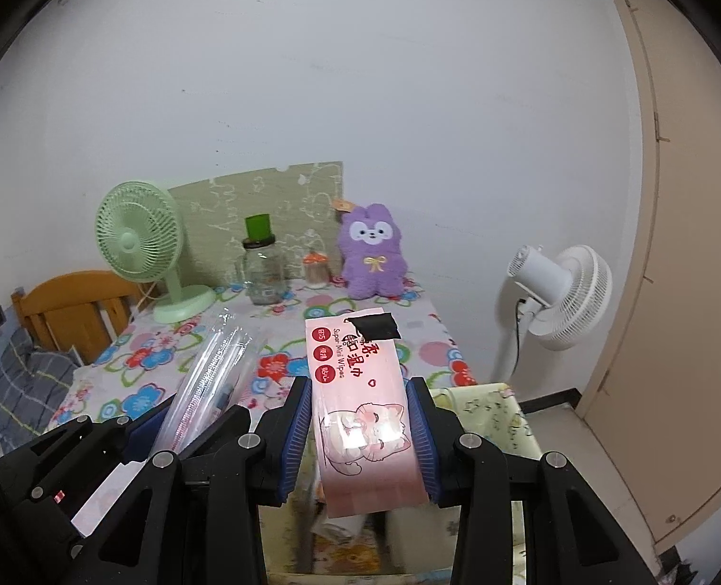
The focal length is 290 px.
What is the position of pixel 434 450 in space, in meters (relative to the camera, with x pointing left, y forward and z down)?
(-0.021, 0.073, 0.045)

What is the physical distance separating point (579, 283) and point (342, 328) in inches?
26.24

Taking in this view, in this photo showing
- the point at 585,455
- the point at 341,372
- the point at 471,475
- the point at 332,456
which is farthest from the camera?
the point at 585,455

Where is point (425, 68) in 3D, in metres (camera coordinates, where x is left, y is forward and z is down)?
(-0.156, 0.541, -0.546)

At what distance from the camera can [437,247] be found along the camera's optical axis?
2.419 ft

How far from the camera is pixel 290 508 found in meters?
0.17

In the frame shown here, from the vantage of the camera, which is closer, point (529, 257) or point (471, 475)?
point (471, 475)

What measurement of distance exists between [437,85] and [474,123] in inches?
5.23

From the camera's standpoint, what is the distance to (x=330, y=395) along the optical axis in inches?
4.47

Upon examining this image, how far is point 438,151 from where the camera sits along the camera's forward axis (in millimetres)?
636

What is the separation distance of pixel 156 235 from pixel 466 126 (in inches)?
28.73

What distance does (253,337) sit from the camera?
0.13 m

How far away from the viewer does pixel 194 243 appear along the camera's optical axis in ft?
2.22

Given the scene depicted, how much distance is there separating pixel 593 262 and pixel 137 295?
1.20m

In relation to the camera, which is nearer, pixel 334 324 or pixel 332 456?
pixel 332 456

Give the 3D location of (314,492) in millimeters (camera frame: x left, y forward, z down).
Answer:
(43, 224, 185)

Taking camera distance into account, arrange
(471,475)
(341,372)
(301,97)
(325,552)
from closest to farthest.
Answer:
1. (471,475)
2. (341,372)
3. (325,552)
4. (301,97)

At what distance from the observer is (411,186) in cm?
67.0

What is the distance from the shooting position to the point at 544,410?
3.594 ft

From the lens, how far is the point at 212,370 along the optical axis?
0.391 ft

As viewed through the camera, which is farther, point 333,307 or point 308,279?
point 308,279

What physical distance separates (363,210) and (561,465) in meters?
0.65

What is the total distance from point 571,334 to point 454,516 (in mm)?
563
